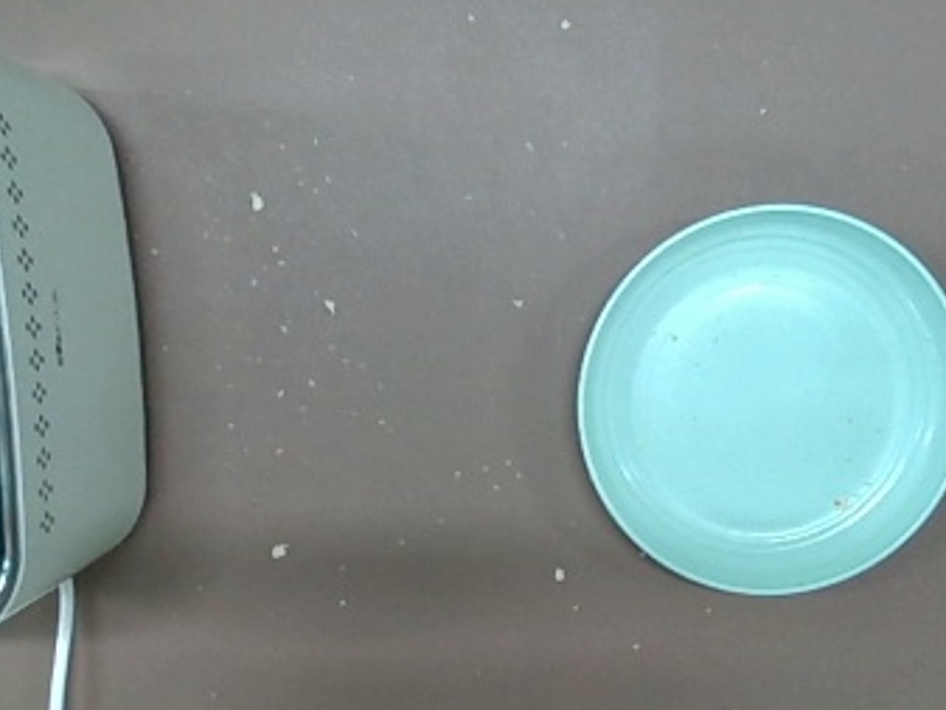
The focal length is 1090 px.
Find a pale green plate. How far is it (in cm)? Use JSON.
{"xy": [776, 380], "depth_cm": 56.4}
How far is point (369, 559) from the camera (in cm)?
58.8
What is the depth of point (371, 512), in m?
0.58
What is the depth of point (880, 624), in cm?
58.6
